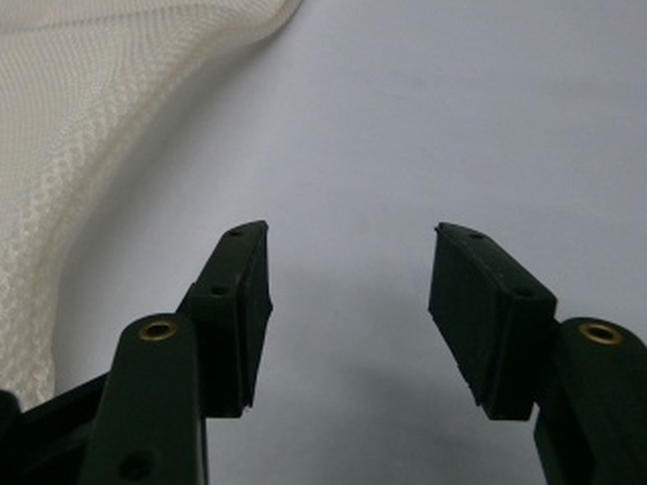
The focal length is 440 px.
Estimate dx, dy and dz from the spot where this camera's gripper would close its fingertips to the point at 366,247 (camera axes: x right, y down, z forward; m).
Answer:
(0.010, -0.005, 0.048)

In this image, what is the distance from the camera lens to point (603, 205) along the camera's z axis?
16.2cm

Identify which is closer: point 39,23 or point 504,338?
point 504,338

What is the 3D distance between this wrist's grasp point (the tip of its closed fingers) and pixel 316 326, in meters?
0.039

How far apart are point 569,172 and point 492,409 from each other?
12.6 cm

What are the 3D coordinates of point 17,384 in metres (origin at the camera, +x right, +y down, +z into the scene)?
(-0.083, 0.039, 0.117)

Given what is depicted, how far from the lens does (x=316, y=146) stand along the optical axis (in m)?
0.195

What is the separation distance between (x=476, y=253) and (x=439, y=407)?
5.8 centimetres

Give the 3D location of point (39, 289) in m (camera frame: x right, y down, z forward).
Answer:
(-0.092, 0.015, 0.140)

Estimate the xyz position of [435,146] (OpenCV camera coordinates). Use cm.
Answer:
(4.8, -4.1, 18.8)

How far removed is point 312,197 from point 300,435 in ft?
0.297

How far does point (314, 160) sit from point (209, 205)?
48 millimetres

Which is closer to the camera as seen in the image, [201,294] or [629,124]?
[201,294]

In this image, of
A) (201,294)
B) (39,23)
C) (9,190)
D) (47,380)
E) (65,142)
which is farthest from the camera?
(39,23)

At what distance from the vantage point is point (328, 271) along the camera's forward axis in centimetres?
15.6

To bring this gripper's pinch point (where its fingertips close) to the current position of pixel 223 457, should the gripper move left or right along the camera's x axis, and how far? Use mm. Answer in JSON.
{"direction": "left", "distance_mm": 34}

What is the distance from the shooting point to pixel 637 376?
0.207 feet

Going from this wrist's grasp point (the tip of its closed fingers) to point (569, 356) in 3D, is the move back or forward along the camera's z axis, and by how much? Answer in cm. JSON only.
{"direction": "back", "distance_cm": 4.4}

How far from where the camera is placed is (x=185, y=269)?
0.162 metres

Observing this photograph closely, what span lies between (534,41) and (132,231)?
0.216 meters

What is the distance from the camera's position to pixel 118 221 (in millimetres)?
180

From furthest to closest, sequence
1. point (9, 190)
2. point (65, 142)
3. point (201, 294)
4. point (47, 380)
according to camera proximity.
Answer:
1. point (9, 190)
2. point (65, 142)
3. point (47, 380)
4. point (201, 294)

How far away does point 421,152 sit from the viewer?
0.187 meters

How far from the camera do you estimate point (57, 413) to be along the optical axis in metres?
0.062

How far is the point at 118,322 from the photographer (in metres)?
0.152

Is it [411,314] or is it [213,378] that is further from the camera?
[411,314]

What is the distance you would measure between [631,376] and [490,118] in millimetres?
154
